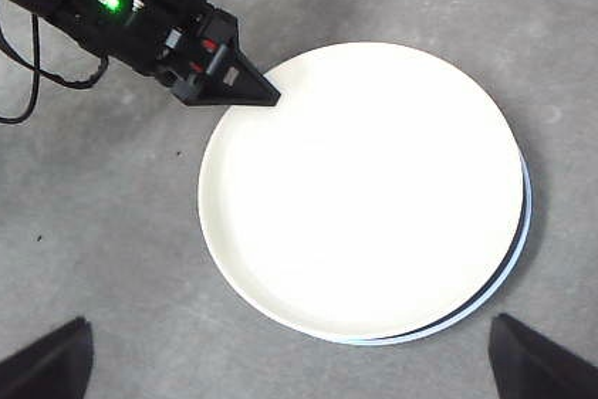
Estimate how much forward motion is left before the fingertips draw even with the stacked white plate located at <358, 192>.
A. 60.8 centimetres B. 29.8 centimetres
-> B. 29.8 centimetres
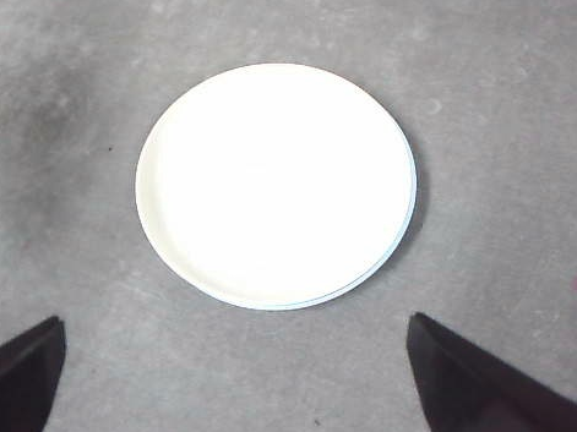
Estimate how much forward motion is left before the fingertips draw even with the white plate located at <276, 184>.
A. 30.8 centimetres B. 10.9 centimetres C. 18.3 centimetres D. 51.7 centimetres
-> A. 30.8 centimetres
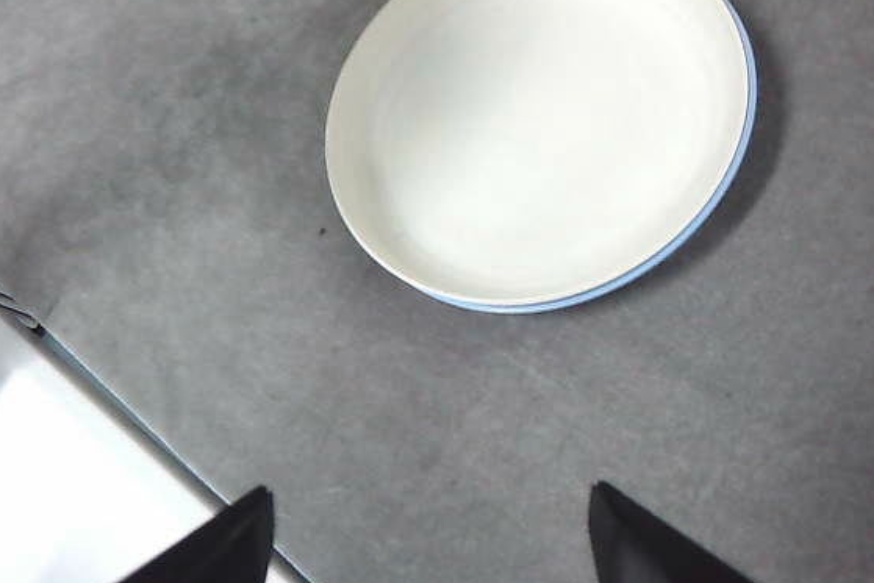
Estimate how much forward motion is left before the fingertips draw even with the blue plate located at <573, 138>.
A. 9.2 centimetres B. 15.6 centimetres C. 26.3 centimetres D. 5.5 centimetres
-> C. 26.3 centimetres
